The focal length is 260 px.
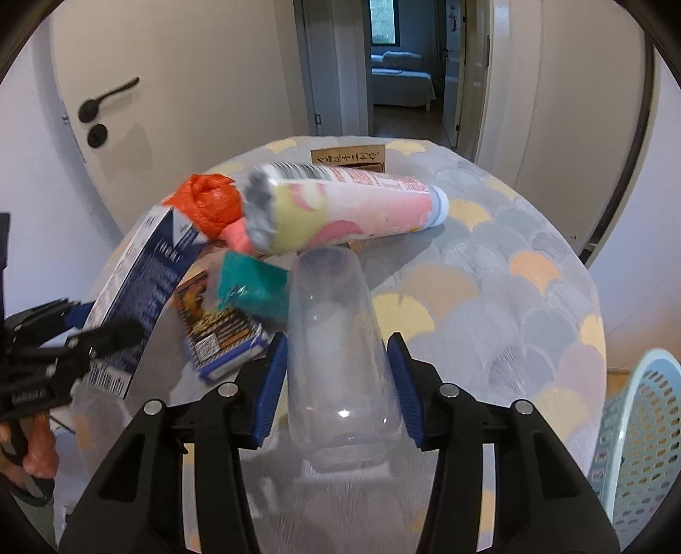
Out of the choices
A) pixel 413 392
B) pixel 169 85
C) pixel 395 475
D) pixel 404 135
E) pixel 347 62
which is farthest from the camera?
pixel 404 135

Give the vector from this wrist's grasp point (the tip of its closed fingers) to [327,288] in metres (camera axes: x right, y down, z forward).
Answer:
(-0.008, -0.031, 0.006)

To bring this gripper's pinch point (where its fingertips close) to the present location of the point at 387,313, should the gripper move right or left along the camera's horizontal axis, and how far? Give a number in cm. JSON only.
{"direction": "right", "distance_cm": 3.3}

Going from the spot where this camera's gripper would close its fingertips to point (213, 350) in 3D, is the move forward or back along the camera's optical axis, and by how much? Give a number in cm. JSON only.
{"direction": "forward", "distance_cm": 2.8}

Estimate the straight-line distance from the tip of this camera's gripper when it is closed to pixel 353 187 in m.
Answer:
0.086

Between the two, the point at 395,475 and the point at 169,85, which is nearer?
the point at 395,475

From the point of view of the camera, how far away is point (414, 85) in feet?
8.925

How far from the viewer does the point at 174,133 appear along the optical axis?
498mm

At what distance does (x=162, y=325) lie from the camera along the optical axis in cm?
19.3

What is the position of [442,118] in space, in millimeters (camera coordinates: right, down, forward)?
(1222, -1883, 2546)

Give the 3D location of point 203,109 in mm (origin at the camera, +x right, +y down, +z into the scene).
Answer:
(-382, -468, 549)

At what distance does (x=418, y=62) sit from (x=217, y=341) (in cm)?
471.0

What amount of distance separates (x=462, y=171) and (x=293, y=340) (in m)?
0.303

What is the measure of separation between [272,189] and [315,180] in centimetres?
2.4

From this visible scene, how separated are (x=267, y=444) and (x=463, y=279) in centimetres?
18.8

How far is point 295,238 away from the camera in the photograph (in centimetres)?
12.3

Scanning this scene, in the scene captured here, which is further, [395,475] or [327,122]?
[327,122]

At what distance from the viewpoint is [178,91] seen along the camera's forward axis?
0.444 metres

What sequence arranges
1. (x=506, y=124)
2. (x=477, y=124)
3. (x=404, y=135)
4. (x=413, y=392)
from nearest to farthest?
(x=413, y=392)
(x=506, y=124)
(x=477, y=124)
(x=404, y=135)

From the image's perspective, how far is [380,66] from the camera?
319.3 cm

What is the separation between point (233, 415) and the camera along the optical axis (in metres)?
0.068

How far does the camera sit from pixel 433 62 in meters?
2.974

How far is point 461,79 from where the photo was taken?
1.596 m

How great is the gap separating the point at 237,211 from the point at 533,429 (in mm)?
270

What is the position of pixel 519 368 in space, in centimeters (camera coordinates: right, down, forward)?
(12.5, 6.4, 14.5)

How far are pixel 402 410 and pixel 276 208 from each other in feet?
0.316

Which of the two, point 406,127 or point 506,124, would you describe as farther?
point 406,127
